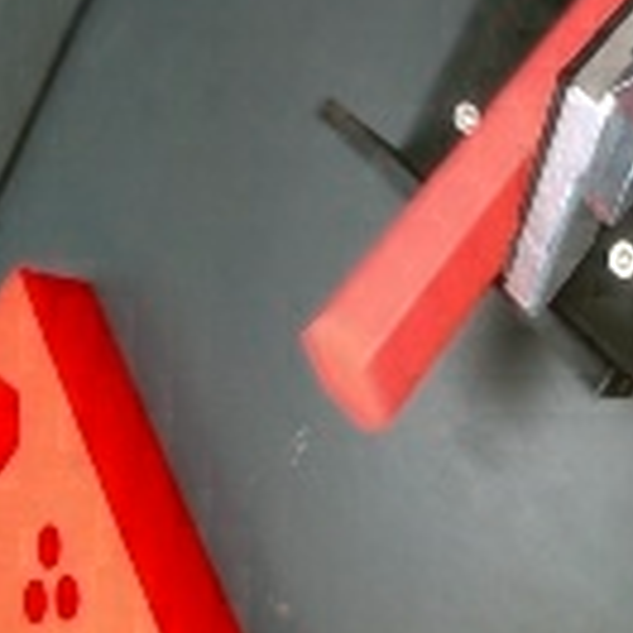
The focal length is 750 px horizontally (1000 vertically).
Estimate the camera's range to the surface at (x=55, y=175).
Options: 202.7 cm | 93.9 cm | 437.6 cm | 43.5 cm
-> 43.5 cm
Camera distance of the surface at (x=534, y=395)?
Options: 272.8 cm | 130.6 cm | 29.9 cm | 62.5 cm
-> 29.9 cm
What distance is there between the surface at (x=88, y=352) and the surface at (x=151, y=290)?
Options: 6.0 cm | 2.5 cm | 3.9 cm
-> 3.9 cm
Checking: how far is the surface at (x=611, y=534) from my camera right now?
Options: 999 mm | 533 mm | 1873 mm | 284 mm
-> 284 mm
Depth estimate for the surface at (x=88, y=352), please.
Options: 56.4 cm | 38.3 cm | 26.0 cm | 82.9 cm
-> 38.3 cm
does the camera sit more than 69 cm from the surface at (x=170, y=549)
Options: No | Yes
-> No
